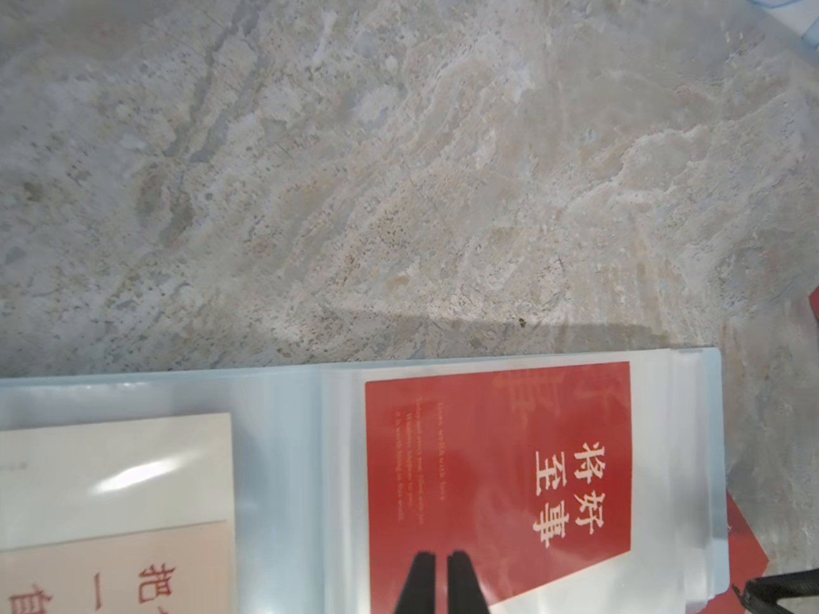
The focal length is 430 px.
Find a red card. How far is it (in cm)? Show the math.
Pixel: (499, 455)
Endpoints: (491, 372), (507, 598)
Size in the image = √((507 - 491)² + (598 - 372)²) = 227 px
Physical size ≈ 9.6 cm
Distance = focal length × physical size / size in the image = 430 × 9.6 / 227 = 18.2 cm
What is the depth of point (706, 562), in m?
0.259
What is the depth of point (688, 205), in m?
0.268
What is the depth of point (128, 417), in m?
0.142
